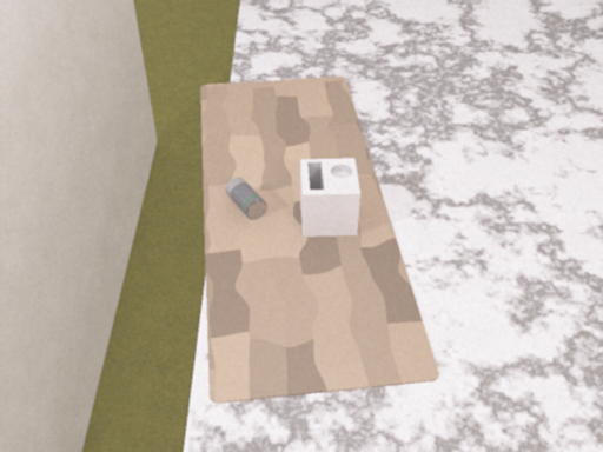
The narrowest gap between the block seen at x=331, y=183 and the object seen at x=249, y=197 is 5 centimeters.
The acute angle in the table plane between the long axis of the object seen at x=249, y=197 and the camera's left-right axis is 57 degrees.
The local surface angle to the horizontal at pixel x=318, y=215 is 90 degrees.
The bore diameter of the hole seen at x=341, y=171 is 3 centimeters.
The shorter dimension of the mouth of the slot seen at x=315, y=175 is 2 centimeters.
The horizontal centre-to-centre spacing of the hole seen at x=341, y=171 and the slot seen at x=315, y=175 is 4 centimeters.
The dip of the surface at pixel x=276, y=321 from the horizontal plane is 0 degrees.
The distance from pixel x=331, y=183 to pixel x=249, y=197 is 12 centimeters.
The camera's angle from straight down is 47 degrees.
